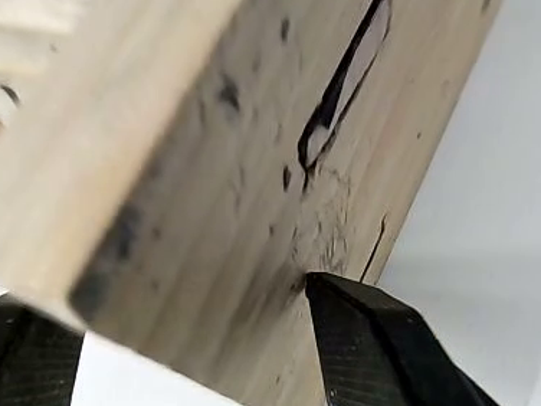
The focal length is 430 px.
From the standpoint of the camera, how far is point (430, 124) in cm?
17.8

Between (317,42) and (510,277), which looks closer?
(317,42)

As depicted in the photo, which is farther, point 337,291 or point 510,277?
point 510,277

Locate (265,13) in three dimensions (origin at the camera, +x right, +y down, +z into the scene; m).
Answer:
(-0.001, -0.028, 0.070)

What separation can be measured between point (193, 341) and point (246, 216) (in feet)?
0.078

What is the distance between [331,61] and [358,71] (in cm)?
1.4

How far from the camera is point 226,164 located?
69 mm

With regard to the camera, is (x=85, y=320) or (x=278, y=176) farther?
(x=278, y=176)

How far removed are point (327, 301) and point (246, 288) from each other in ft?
0.053

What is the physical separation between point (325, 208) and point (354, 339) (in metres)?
0.038

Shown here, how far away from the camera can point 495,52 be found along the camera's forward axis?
0.699 ft

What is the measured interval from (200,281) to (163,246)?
0.039ft

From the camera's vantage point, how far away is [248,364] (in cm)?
9.1

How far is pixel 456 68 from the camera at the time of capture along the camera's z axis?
0.188 meters

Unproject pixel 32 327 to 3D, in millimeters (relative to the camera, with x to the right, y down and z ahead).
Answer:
(-37, 19, 62)

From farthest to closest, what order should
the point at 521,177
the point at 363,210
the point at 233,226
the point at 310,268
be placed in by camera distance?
the point at 521,177 → the point at 363,210 → the point at 310,268 → the point at 233,226

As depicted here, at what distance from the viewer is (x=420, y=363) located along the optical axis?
6.4 cm

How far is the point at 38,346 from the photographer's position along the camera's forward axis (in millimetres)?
63

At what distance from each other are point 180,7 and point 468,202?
14.6cm

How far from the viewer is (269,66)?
7.3cm

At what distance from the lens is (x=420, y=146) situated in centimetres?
17.4

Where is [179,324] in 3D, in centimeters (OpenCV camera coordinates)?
(-1.5, 2.0, 6.8)

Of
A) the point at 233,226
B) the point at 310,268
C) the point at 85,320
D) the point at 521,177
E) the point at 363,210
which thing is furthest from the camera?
the point at 521,177
